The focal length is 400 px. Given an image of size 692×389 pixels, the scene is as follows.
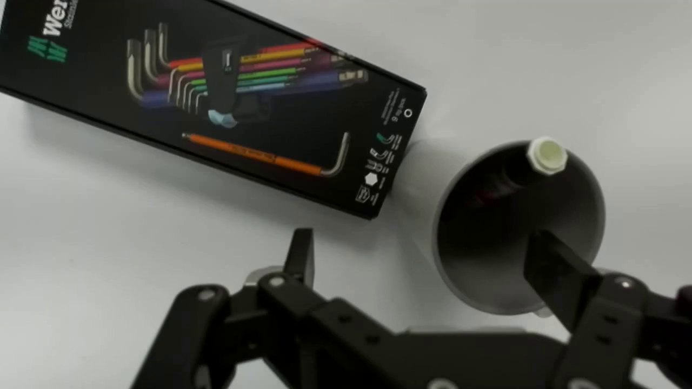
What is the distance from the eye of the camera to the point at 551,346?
0.300ft

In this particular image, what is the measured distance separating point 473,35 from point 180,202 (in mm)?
244

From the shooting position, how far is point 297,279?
0.12m

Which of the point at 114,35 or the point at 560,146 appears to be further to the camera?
the point at 114,35

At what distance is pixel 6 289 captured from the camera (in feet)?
0.94

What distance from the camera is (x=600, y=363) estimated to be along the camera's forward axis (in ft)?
0.25

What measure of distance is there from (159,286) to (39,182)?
0.11 meters

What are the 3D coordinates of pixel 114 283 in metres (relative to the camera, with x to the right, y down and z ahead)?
(-0.172, 0.064, 0.293)

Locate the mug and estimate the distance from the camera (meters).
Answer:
(427, 178), 0.205 meters

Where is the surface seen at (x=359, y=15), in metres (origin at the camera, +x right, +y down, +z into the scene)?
(0.008, -0.126, 0.275)

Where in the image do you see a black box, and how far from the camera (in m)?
(254,108), 0.244 m

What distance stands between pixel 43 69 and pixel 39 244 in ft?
0.42

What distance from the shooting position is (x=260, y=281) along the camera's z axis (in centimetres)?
11.5

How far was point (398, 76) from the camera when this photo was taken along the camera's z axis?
9.93 inches

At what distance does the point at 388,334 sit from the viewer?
87 millimetres

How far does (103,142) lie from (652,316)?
0.31 metres

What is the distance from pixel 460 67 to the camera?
0.29 meters

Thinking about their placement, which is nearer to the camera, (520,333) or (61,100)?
(520,333)

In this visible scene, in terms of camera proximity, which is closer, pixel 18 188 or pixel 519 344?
pixel 519 344

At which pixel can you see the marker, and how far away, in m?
[540,157], 0.160 m
